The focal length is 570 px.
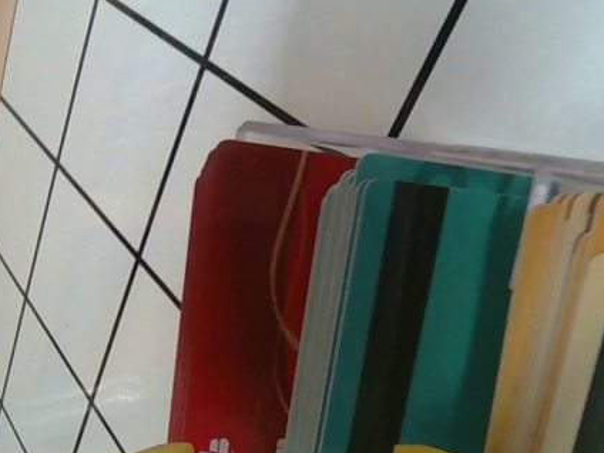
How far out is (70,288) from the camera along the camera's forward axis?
324mm

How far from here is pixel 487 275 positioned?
111 millimetres

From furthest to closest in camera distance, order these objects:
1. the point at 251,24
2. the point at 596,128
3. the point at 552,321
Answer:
the point at 251,24, the point at 596,128, the point at 552,321

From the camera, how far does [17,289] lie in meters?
0.375

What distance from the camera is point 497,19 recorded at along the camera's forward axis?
6.19 inches

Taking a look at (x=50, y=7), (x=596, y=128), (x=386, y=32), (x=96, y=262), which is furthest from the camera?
(x=50, y=7)

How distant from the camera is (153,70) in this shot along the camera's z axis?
265 mm

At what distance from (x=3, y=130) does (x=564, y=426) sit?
1.288 feet

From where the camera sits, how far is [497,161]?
0.157m

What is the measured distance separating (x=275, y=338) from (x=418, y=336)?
34 mm

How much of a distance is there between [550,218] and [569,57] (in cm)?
6.7

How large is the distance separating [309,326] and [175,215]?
15.5 cm

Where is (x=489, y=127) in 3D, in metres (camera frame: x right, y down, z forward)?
(0.051, -0.027, 0.158)

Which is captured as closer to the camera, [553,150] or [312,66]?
[553,150]

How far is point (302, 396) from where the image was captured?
0.376 ft

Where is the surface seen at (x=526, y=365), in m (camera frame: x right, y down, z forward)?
(0.040, 0.025, 0.099)

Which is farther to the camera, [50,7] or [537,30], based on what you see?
[50,7]

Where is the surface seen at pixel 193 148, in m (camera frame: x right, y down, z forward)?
(-0.047, -0.033, 0.245)

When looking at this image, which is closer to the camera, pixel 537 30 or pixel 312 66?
pixel 537 30

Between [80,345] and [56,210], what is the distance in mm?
82

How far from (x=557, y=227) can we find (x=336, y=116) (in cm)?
10.8

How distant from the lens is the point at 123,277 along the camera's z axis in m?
0.284

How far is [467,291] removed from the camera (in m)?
0.111
